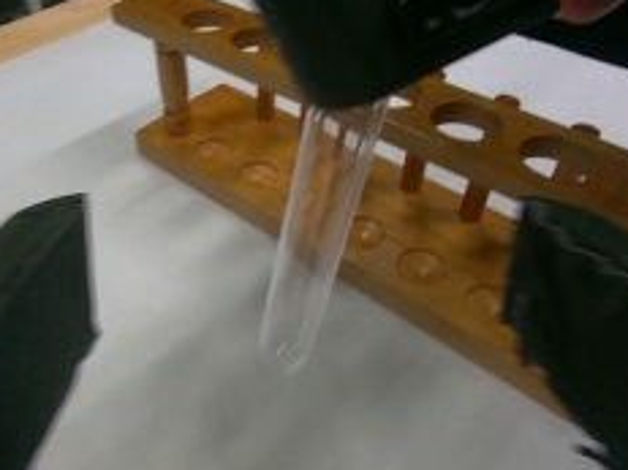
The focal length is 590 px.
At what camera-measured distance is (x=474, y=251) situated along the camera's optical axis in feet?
0.839

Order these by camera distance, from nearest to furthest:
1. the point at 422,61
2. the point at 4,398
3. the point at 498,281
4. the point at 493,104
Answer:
the point at 4,398 → the point at 422,61 → the point at 493,104 → the point at 498,281

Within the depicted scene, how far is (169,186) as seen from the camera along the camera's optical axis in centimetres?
29.8

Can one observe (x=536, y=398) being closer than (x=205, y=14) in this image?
Yes

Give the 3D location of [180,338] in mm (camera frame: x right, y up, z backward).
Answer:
(-53, -41, -232)

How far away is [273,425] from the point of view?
0.210 m

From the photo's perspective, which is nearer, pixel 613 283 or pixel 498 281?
pixel 613 283

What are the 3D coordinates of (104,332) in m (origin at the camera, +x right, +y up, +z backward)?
(-0.085, -0.040, -0.232)

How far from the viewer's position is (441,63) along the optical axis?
0.090m

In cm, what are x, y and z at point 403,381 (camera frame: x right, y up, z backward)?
(3.2, -5.4, -22.6)

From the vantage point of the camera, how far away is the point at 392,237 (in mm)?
259

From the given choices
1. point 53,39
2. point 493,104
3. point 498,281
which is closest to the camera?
point 493,104

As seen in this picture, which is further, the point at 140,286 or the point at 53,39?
the point at 53,39

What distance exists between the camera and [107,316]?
0.238 meters

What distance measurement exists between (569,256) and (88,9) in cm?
50.3

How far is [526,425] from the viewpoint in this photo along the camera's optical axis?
218 mm

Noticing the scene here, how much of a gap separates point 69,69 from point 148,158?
12.3cm

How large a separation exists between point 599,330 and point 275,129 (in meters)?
0.246

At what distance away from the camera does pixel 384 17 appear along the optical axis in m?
0.084

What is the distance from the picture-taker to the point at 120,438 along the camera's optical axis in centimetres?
20.1

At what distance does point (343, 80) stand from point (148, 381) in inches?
6.51

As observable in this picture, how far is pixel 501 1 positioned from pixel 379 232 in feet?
0.590

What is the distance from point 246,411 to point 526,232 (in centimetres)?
14.6
